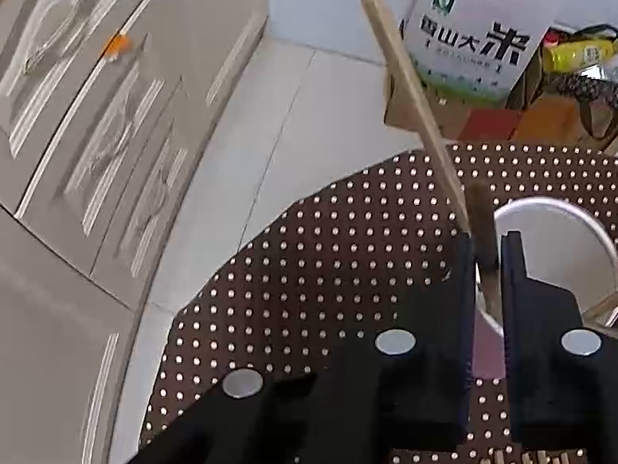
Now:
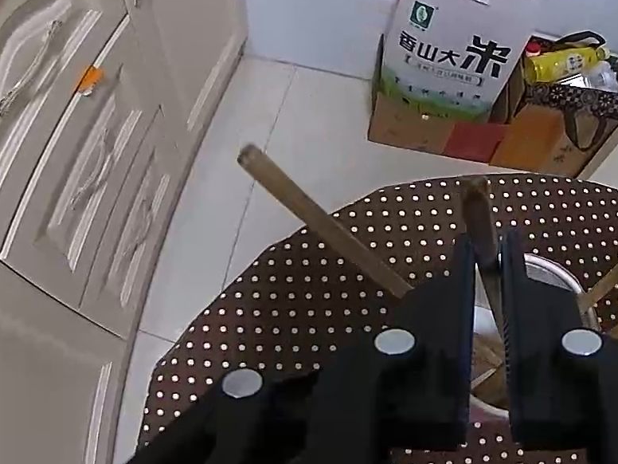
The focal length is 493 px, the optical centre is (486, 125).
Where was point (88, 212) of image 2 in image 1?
[105, 178]
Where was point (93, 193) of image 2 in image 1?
[111, 160]
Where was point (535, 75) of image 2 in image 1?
[552, 65]
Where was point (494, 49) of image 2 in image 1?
[513, 36]
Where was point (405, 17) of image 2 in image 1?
[428, 1]
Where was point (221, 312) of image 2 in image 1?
[246, 260]
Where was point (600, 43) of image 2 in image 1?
[617, 36]
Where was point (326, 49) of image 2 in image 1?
[346, 33]
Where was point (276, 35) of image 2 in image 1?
[297, 17]
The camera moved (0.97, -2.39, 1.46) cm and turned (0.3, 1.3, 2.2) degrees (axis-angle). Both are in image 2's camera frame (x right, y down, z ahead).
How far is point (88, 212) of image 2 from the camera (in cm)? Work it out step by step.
Same point in image 1: (105, 178)
Lens distortion: too large to triangulate
Estimated depth ≈ 52.4 cm
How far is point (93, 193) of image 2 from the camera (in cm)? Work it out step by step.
Same point in image 1: (111, 160)
Lens distortion: too large to triangulate
Estimated depth ≈ 53.8 cm
